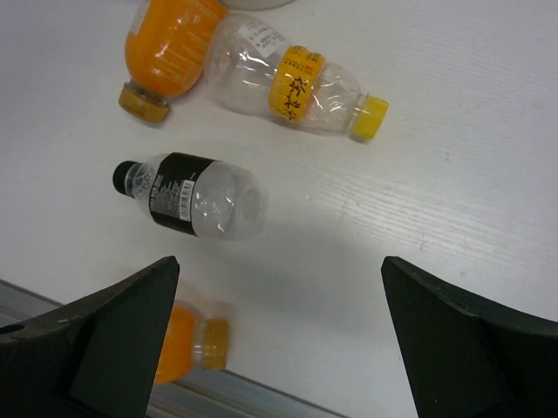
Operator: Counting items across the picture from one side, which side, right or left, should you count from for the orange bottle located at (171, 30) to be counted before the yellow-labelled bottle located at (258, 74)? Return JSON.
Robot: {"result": "left"}
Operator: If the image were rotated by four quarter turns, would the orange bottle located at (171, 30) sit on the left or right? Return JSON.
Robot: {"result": "left"}
